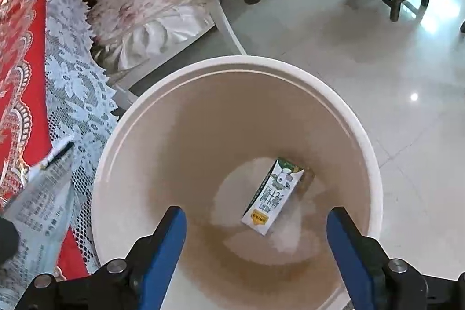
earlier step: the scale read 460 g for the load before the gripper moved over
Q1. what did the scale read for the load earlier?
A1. the scale read 460 g.

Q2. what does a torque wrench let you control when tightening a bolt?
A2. how much torque is applied

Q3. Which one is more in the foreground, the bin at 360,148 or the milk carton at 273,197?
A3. It looks like the bin is nearer.

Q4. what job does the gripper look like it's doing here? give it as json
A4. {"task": "putting a small carton into or taking it out of a round container"}

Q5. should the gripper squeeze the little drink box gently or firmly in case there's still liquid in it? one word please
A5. gently

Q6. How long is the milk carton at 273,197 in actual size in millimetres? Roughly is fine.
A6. Looks like 117 mm.

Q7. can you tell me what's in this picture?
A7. a gripper with two blue fingers is held over a round, pale container with a small carton lying at the bottom, with a lacy cloth and red patterned fabric on the left and a shiny floor around it.

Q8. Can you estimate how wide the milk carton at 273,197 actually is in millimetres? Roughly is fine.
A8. My estimate is 47 mm.

